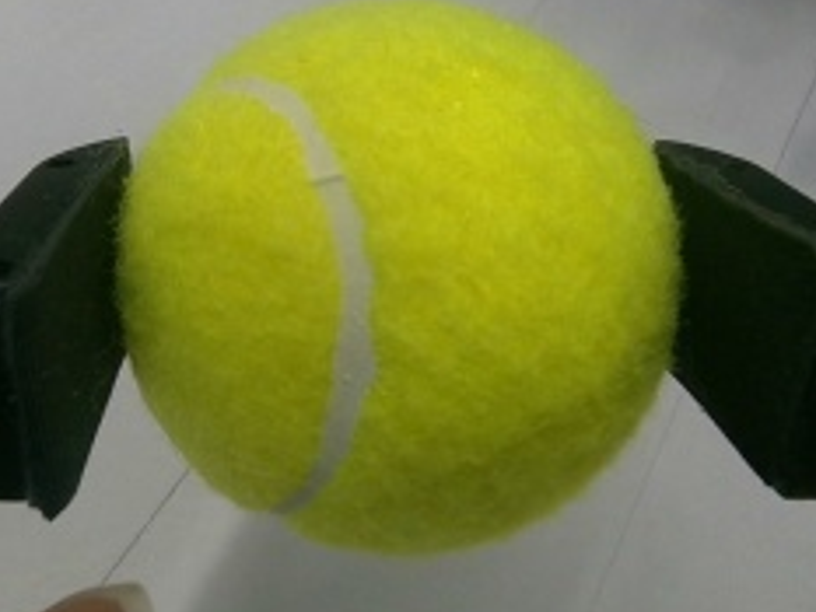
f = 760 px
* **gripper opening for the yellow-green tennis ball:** 0.069 m
